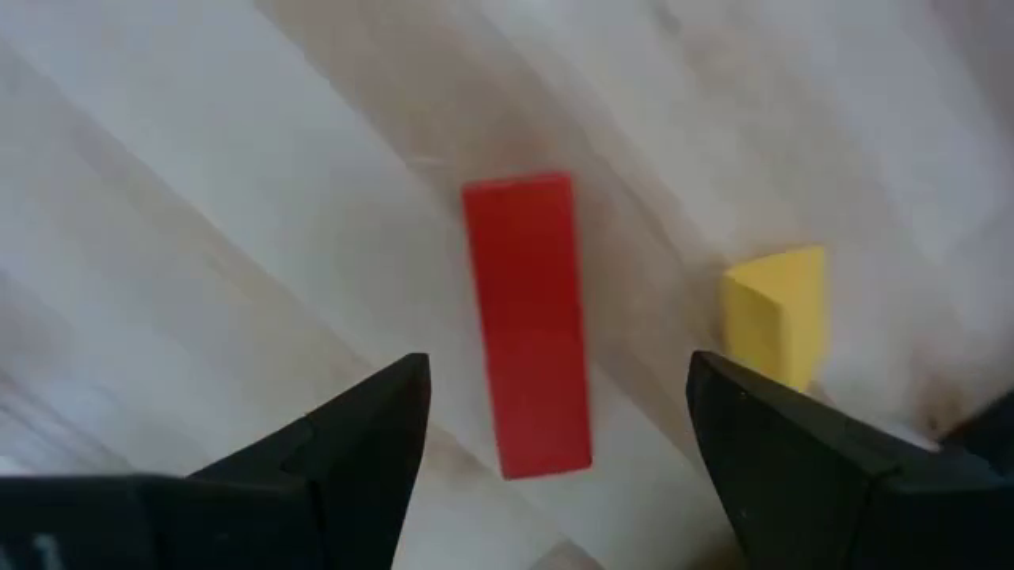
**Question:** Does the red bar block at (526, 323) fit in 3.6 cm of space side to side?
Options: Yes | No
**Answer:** Yes

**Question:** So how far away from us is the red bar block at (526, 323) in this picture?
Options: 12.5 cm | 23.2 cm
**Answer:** 12.5 cm

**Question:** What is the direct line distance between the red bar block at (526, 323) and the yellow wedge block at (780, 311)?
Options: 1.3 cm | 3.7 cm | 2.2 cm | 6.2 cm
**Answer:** 6.2 cm

